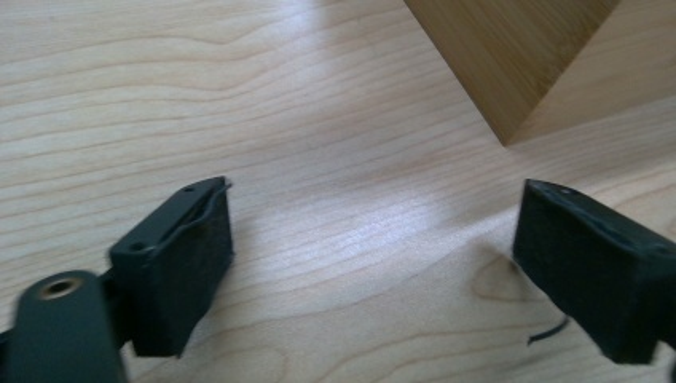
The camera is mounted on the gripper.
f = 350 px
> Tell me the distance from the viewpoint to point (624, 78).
Point (624, 78) sits about 4.1 inches away.
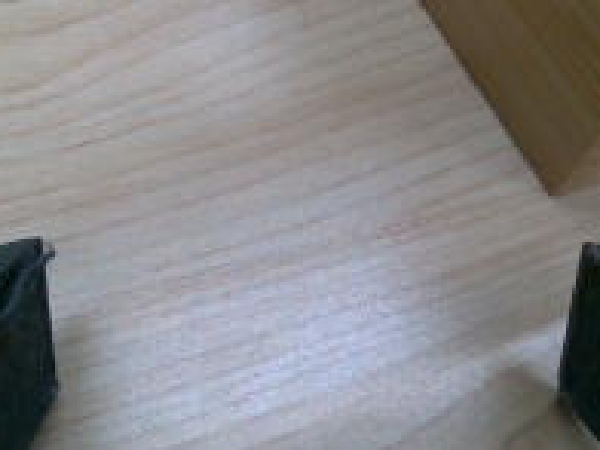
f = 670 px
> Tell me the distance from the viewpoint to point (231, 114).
Point (231, 114) sits about 5.0 inches away.
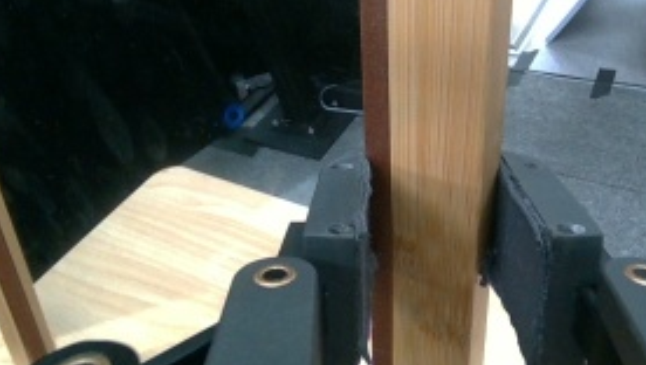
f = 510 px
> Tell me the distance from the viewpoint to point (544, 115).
Point (544, 115) sits about 54.7 inches away.
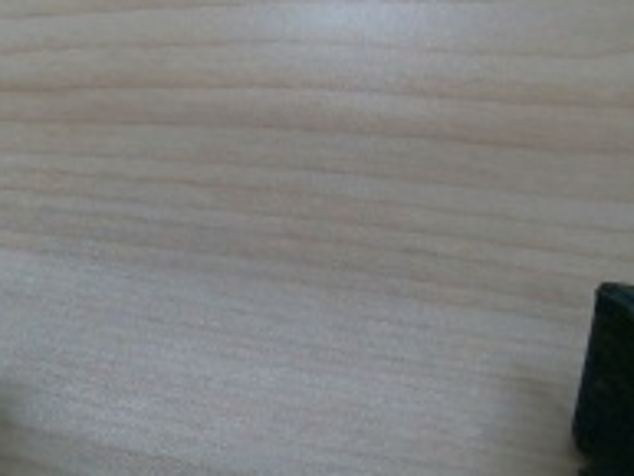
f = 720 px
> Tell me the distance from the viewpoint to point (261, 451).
Point (261, 451) sits about 3.9 inches away.
